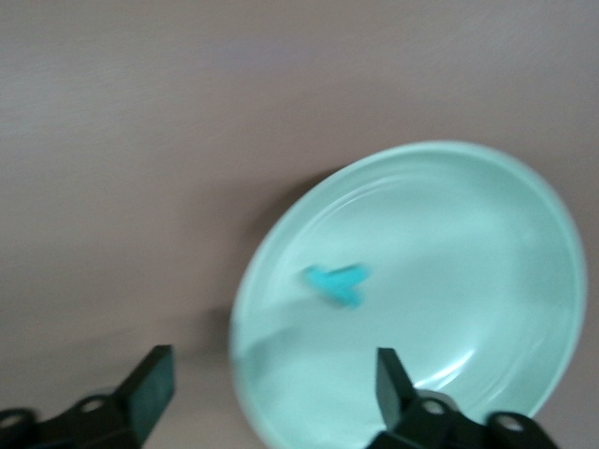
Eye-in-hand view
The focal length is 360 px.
Which lies at the greater depth: pixel [367, 397] or pixel [333, 218]?
Pixel [367, 397], I'd say.
Which lies at the greater depth: pixel [49, 79] or the green plate at [487, 243]?
The green plate at [487, 243], I'd say.
Which lies at the greater depth: pixel [87, 119] or pixel [180, 415]?
Pixel [180, 415], I'd say.
How far does pixel [274, 300] sit from pixel [87, 119], in inches?
Looks like 5.0 inches.
Kindly provide the distance between pixel [465, 67] and the green plate at [487, 243]. I need it in inches.
Best guess: 3.9 inches.
Find the distance between pixel [333, 218] and pixel [180, 415]. I need it in inches.
Around 5.7 inches.
Where along the depth axis is pixel [465, 67], counting from the camera, in inches?
Pixel [465, 67] sits about 7.6 inches away.
How far is pixel [274, 300] from where the picture was taken, in inches?
Its depth is about 7.6 inches.
